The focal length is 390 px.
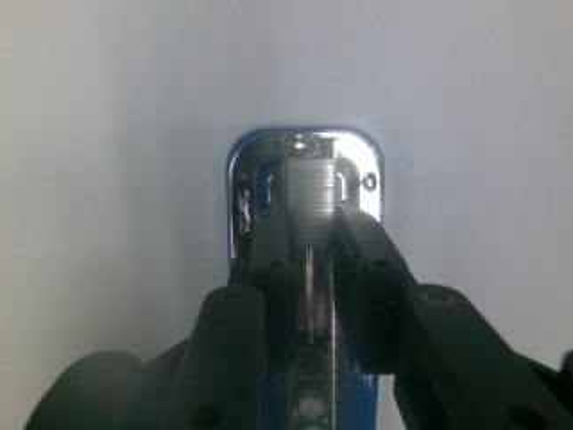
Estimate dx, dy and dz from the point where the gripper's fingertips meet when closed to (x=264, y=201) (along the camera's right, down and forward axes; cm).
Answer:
(-1.3, -1.1, 1.6)

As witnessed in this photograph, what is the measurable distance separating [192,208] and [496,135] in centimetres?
12.0

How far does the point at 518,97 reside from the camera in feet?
0.49

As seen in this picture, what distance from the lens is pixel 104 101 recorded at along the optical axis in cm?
14.9

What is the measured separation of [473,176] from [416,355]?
4.11 inches

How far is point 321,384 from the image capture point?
4.02 inches

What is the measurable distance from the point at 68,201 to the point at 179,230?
0.150 feet

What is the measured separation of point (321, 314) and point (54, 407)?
6.6 centimetres

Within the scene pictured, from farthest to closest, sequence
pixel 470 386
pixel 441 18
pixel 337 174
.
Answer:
pixel 441 18 > pixel 337 174 > pixel 470 386

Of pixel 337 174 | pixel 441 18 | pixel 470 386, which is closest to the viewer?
pixel 470 386

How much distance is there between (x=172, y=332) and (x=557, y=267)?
6.00 inches

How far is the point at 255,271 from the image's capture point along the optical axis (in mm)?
77

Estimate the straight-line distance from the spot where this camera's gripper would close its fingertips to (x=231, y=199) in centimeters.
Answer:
3.6

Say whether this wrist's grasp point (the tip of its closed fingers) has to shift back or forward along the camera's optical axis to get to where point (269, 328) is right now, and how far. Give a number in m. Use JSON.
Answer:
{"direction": "back", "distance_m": 0.036}

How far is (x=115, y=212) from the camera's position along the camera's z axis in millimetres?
151

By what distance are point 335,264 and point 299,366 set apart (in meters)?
0.03

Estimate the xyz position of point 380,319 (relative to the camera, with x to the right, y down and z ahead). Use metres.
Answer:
(0.018, 0.021, 0.077)

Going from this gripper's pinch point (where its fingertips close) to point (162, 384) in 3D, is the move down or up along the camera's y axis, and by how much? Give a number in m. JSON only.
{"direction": "down", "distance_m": 0.020}

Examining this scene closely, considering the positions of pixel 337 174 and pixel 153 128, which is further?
pixel 153 128

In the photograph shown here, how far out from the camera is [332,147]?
0.407ft

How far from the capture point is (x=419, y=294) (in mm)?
74

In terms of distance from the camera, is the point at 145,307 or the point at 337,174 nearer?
the point at 337,174

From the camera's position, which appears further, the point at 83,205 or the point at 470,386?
the point at 83,205

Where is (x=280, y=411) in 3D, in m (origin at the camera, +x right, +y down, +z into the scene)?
(-0.002, 0.054, 0.106)

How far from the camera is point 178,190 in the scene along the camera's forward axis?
0.494 feet

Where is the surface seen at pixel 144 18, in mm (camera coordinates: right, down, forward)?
(-55, -75, 147)

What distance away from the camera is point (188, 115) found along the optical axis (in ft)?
0.49
